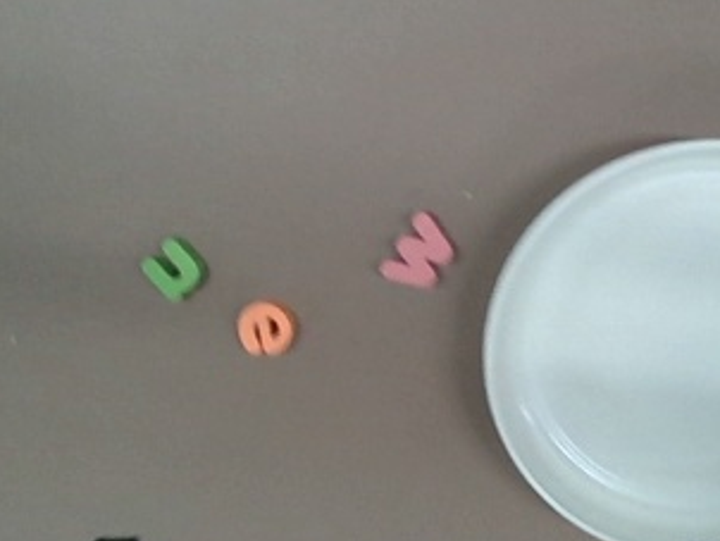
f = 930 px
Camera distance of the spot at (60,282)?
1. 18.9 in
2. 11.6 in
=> 1
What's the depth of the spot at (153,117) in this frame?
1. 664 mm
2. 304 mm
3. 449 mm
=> 3
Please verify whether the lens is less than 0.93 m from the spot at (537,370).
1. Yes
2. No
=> 1
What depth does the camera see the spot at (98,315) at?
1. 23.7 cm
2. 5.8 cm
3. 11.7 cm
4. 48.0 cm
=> 4
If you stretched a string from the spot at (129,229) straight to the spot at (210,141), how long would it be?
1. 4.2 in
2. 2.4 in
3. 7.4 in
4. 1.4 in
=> 2
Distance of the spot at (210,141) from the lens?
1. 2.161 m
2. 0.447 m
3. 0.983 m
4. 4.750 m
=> 2
